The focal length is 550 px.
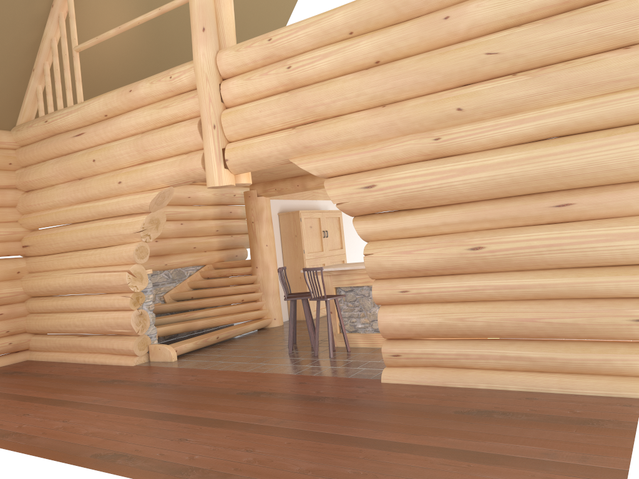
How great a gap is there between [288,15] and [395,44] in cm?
888

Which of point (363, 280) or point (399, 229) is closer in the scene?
point (399, 229)

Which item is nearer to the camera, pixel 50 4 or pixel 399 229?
pixel 399 229

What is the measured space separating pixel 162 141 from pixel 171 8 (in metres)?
2.03

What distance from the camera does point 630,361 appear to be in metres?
5.06

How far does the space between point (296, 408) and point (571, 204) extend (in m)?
3.40

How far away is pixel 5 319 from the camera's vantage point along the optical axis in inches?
405

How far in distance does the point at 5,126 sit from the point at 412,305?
869 cm

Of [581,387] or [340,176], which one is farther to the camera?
[340,176]

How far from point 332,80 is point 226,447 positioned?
14.1 ft

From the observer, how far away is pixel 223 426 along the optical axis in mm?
5361

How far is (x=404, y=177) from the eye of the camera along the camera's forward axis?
6.14m

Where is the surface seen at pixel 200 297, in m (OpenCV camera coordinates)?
(-2.46, 1.21, 11.45)

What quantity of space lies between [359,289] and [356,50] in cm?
365

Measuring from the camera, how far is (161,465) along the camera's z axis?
451cm

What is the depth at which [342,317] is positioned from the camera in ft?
28.7

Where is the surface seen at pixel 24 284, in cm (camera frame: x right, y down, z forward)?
(-556, 85, 1043)

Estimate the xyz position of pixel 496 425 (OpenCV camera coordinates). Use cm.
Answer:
(149, 156, 465)

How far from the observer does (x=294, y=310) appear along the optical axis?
8855mm

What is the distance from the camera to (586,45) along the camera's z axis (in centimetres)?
519

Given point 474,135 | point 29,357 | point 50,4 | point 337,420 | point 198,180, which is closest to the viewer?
point 337,420

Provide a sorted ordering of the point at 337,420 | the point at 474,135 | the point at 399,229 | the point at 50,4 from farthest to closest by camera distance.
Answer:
the point at 50,4 → the point at 399,229 → the point at 474,135 → the point at 337,420

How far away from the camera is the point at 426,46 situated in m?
6.13
